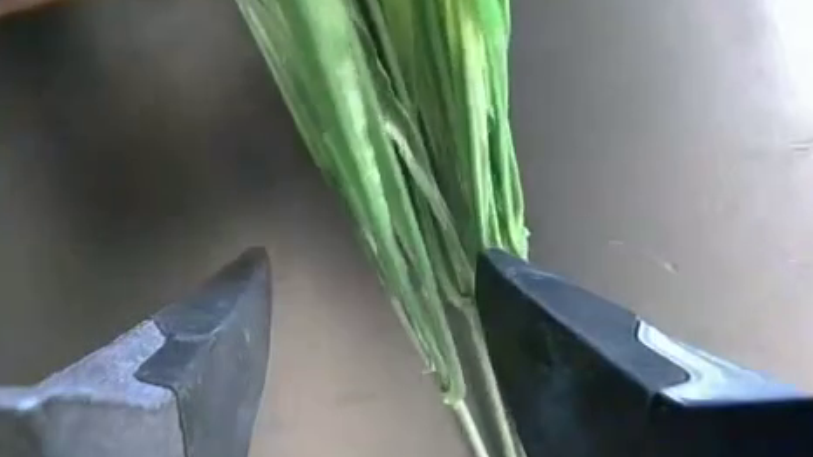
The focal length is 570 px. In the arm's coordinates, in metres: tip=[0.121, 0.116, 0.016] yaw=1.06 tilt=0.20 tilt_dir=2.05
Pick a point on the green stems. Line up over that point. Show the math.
Green stems: pixel (463, 272)
Spot straight below the gripper: (376, 269)
Gap right in the picture ≈ 0.018 m
Gap up in the picture ≈ -0.003 m
Picture right, in the arm's axes = (cos(yaw), sin(yaw)) = (cos(1.06), sin(1.06)) = (0.489, 0.872)
Picture up, in the arm's axes = (-sin(yaw), cos(yaw)) = (-0.872, 0.489)
Move = gap right × picture right + gap up × picture up = 0.018 × (0.489, 0.872) + (-0.003) × (-0.872, 0.489) = (0.011, 0.014) m
Target = tip + move = (0.121, 0.116) + (0.011, 0.014) = (0.132, 0.130) m
Length of the move = √(0.011² + 0.014²) = 0.018 m
Already lined up (within 0.02 m)? 0.018 < 0.02, so yes
